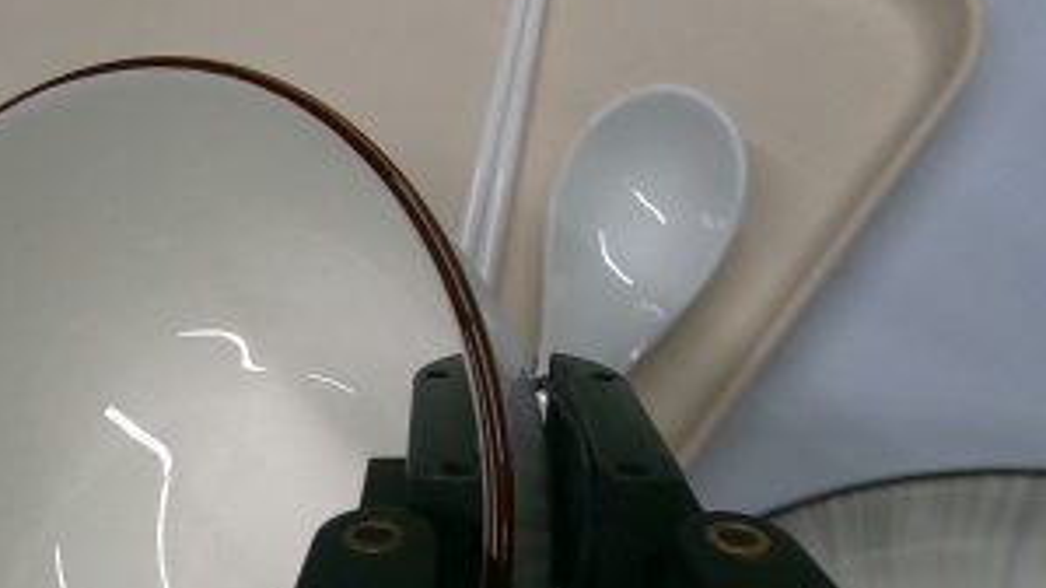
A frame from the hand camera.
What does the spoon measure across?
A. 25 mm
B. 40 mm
B
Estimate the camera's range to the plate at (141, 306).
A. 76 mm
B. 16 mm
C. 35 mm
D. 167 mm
D
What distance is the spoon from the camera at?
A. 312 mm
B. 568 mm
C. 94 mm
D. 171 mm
D
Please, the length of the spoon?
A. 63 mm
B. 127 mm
A
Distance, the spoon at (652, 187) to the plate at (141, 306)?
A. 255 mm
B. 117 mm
B
